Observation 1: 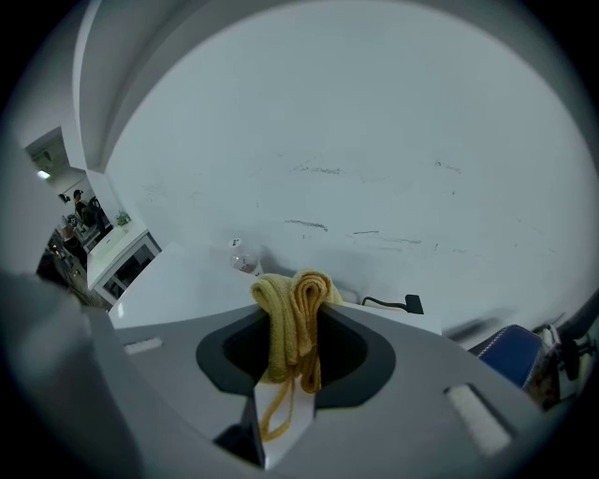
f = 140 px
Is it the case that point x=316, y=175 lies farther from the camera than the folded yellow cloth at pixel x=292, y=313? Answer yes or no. Yes.
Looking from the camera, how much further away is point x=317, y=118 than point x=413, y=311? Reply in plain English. Around 1.1 inches, I think.
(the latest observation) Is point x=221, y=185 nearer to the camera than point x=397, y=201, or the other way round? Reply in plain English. Point x=397, y=201 is closer to the camera.
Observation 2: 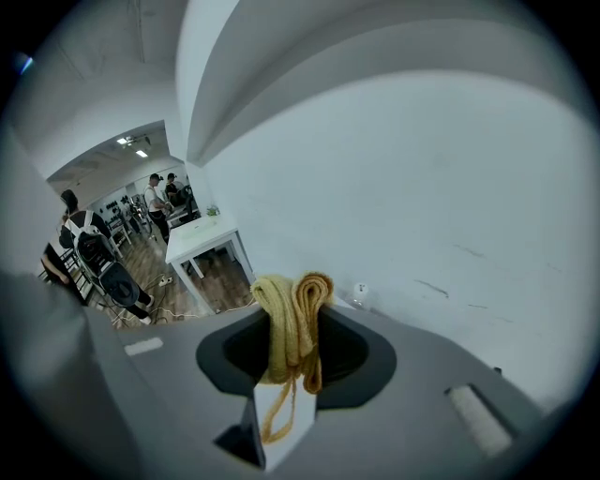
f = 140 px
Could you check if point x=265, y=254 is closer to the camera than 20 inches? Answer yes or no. No.
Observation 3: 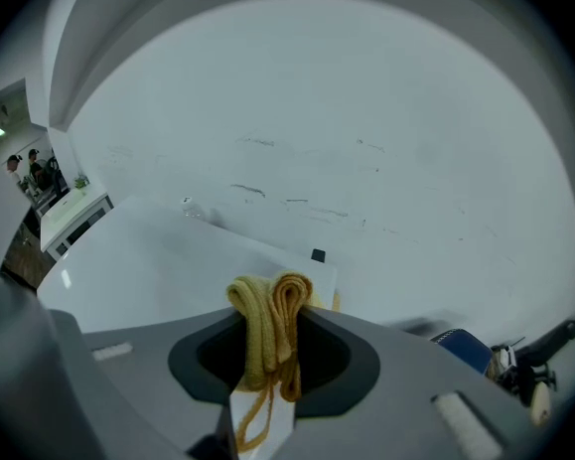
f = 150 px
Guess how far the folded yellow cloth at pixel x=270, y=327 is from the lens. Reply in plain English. That's 3.2 inches.
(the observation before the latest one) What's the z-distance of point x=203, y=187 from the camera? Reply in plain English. 66.8 inches from the camera.
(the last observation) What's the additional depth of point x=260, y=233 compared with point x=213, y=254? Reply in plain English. 8.2 inches farther.
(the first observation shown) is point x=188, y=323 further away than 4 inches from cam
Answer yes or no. No.
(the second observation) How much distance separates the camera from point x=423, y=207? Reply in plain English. Roughly 7.1 inches from the viewpoint.
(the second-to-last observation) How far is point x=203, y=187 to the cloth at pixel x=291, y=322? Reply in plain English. Just about 87.7 inches.
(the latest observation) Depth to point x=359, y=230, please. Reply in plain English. Estimated at 11.1 inches.
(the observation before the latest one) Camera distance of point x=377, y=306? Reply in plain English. Estimated at 12.8 inches.
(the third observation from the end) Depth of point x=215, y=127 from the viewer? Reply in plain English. I'd estimate 7.5 inches.
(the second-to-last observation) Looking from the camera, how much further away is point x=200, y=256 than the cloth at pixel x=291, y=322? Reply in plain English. Point x=200, y=256 sits 80.7 inches further back.
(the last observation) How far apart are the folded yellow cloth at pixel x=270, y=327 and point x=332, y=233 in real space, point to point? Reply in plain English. roughly 10.1 inches
